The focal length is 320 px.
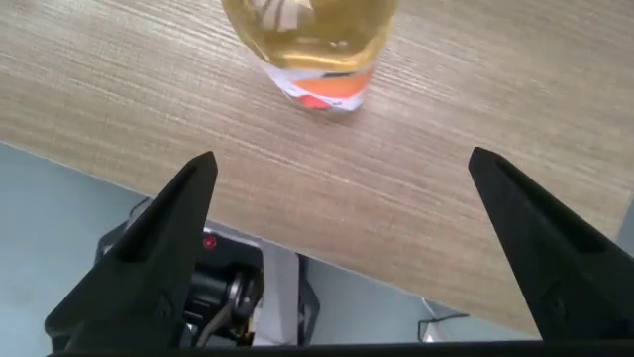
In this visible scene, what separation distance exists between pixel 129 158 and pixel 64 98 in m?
0.073

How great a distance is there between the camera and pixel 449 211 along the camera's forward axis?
247 millimetres

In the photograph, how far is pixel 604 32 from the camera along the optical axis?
0.234 m

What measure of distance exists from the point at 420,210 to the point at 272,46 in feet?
0.598

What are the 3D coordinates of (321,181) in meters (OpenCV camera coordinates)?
(0.003, 0.004, 0.252)

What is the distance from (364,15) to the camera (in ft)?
0.315

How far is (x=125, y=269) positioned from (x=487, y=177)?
0.360 feet

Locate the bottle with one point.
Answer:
[312,45]

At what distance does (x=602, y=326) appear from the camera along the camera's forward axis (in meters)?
0.066

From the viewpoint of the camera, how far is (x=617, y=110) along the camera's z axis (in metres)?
0.237

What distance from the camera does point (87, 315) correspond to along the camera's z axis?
0.063 m

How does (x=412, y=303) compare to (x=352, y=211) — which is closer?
(x=352, y=211)

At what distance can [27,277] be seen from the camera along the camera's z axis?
3.582ft

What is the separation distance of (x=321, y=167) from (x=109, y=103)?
7.06 inches

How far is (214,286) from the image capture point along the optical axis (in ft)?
2.864

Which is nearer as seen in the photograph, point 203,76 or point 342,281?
point 203,76

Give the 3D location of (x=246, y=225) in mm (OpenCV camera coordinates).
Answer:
(-56, 38, 257)
